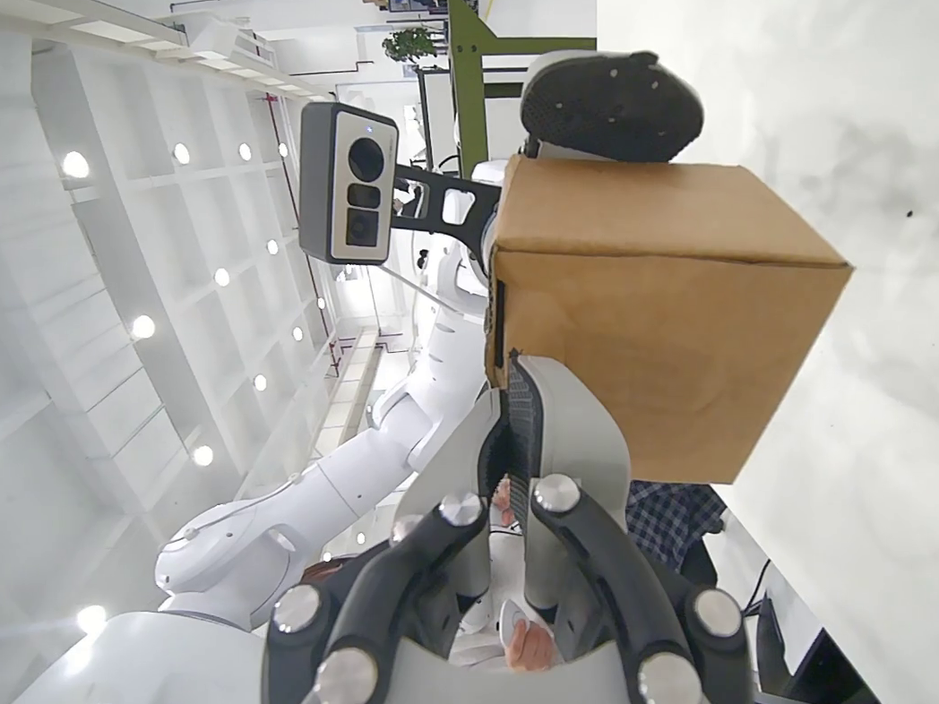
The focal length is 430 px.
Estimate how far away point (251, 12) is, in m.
3.908
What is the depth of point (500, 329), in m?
0.125
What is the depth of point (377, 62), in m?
5.303
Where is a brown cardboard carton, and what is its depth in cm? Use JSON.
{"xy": [680, 288], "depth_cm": 11.3}
